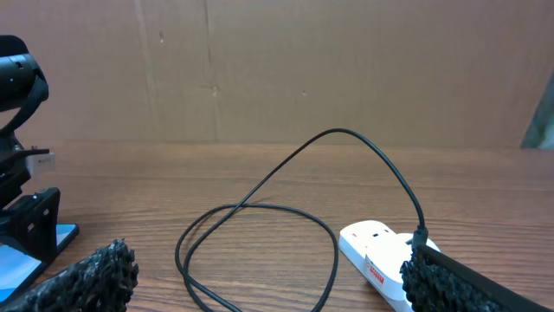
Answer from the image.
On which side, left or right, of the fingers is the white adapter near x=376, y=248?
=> Easy: right.
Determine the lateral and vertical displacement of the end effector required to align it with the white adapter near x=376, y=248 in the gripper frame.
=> Move 99 millimetres to the right and 127 millimetres down.
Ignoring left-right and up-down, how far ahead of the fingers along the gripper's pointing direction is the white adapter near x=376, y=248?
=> About 142 millimetres along the axis.
